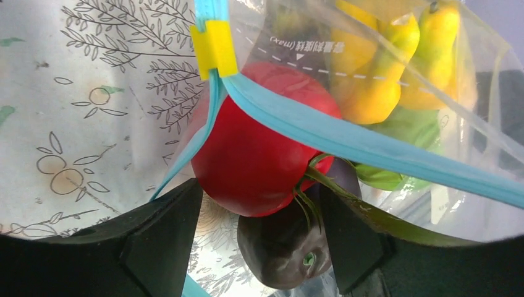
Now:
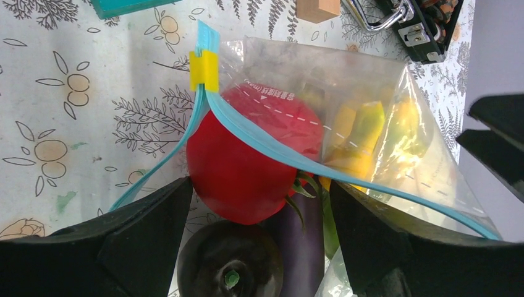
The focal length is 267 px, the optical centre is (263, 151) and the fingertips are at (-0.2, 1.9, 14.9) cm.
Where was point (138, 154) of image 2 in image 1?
[101, 66]
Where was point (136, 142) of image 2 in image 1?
[97, 49]
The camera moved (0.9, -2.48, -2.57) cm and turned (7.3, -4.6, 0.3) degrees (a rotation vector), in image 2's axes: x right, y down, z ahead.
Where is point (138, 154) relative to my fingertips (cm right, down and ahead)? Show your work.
In image 1: (101, 66)
Lens distortion: small
Corrected for the turn = (101, 66) rotated by (-7.3, 4.6, -0.3) degrees = (133, 106)
Shift in y = 106 - 154 = -48 px
Pixels from centre = 106 - 151 = -45 px
Depth = (focal length · move down - pixels from centre · move ahead) / shift = (267 · (-2.48) - (-45) · (-2.57)) / (-48) = (-662.16 - 115.65) / (-48) = -777.81 / (-48) = 16.2 cm
Right of the camera = (x - centre x) · depth / focal length = (138 - 263) · 16.2 / 267 = -7.6 cm
Down from the camera = (y - centre y) · depth / focal length = (154 - 151) · 16.2 / 267 = 0.2 cm
Offset = (right, down, depth) - fingertips = (-7.6, 0.2, 16.2) - (-0.2, 1.9, 14.9) = (-7.4, -1.7, 1.3) cm
Would the fingertips close on that exact spot? no
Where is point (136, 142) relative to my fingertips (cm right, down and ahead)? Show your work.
In image 1: (97, 49)
Lens distortion: small
Corrected for the turn = (97, 49) rotated by (-7.3, 4.6, -0.3) degrees = (130, 91)
Shift in y = 91 - 142 = -51 px
Pixels from centre = 91 - 151 = -60 px
Depth = (focal length · move down - pixels from centre · move ahead) / shift = (267 · (-2.48) - (-60) · (-2.57)) / (-51) = (-662.16 - 154.2) / (-51) = -816.36 / (-51) = 16.0 cm
Right of the camera = (x - centre x) · depth / focal length = (136 - 263) · 16.0 / 267 = -7.6 cm
Down from the camera = (y - centre y) · depth / focal length = (142 - 151) · 16.0 / 267 = -0.5 cm
Offset = (right, down, depth) - fingertips = (-7.6, -0.5, 16.0) - (-0.2, 1.9, 14.9) = (-7.4, -2.4, 1.1) cm
Would the fingertips close on that exact spot? no
